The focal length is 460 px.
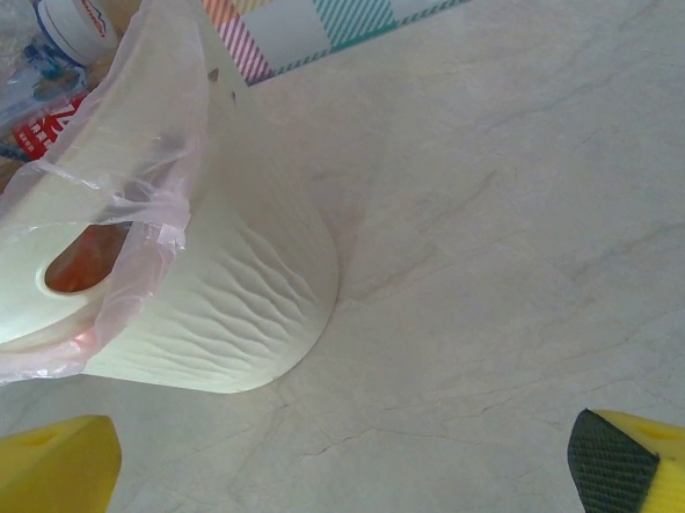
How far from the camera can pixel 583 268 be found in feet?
1.252

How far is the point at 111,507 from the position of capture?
42.3 cm

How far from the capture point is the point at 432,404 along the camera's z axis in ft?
1.224

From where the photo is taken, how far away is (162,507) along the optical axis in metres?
0.407

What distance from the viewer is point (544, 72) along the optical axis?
0.476 metres

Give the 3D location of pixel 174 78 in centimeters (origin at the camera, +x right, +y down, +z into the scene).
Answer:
(-6.8, -7.2, 18.4)

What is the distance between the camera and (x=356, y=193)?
485 mm

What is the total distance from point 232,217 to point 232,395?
24.0 cm

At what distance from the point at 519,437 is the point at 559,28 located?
1.389ft

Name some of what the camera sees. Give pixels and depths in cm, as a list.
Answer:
- desk (527,218): 41.5 cm

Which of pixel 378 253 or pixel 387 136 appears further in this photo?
pixel 387 136

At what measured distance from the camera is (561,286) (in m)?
0.381

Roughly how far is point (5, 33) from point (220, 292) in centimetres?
18.7

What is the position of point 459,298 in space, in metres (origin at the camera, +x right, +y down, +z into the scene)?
(0.103, 0.037, 0.404)

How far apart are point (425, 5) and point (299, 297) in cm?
43.4

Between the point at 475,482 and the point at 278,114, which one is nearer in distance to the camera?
the point at 475,482

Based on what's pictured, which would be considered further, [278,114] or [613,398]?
[278,114]

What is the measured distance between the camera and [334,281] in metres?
0.431
